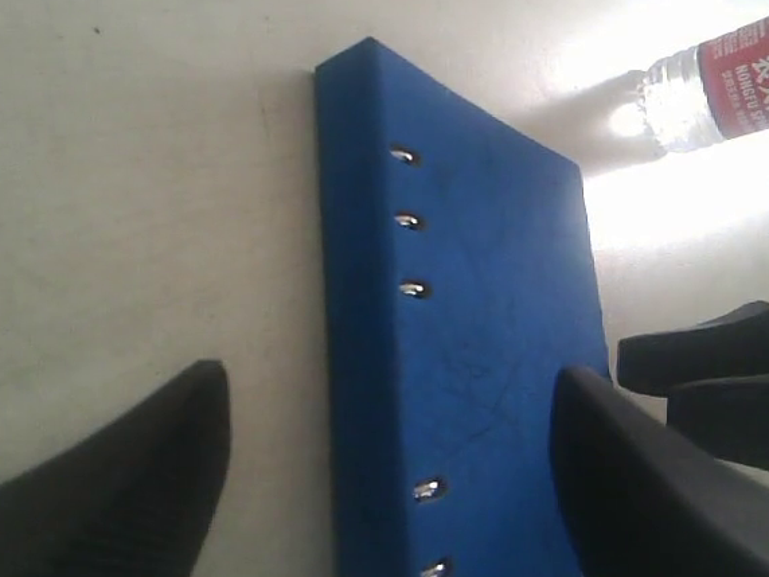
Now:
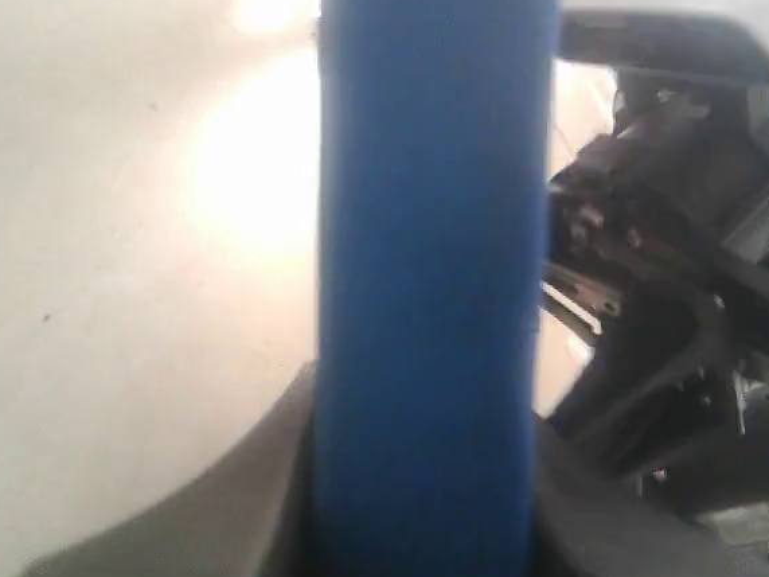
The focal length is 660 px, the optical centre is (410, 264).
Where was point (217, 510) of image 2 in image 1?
on the gripper
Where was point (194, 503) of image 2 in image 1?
on the gripper
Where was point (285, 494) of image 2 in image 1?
on the gripper
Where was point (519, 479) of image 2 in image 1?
on the gripper
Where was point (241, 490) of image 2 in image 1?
on the gripper
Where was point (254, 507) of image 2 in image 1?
on the gripper
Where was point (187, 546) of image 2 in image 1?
on the gripper
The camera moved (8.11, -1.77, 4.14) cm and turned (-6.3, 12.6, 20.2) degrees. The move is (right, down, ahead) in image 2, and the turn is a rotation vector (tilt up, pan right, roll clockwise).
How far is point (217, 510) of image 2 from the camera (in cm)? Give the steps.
In image 1: it moves with the camera, so can't triangulate
Depth by eye ≈ 6.9 cm
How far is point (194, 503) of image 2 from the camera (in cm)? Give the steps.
In image 1: it moves with the camera, so can't triangulate
Depth by eye ≈ 7.0 cm
